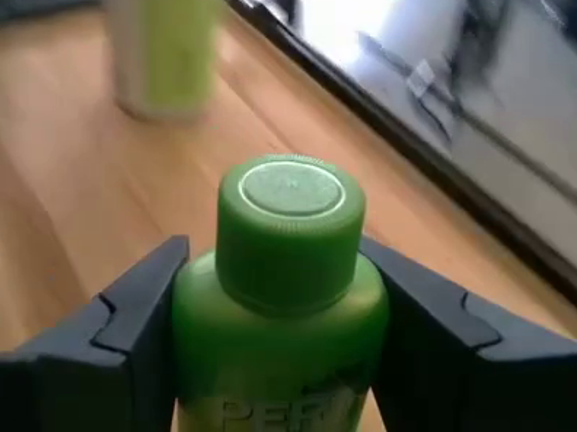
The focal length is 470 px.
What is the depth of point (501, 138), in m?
1.82
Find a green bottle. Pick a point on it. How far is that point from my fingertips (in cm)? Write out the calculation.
Where the fingertips would meet: pixel (273, 249), depth ≈ 10.9 cm
Green bottle: pixel (284, 265), depth ≈ 6.4 cm
Ahead = object depth - fingertip depth = 6.4 - 10.9 = -4.5 cm
Right of the fingertips ≈ -0.3 cm
Down from the fingertips ≈ -0.5 cm
Distance = sqrt(ahead^2 + right^2 + down^2) = sqrt((-4.5)^2 + (-0.3)^2 + (-0.5)^2) = 4.5 cm
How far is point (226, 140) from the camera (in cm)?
45.6
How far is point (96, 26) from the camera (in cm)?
56.7
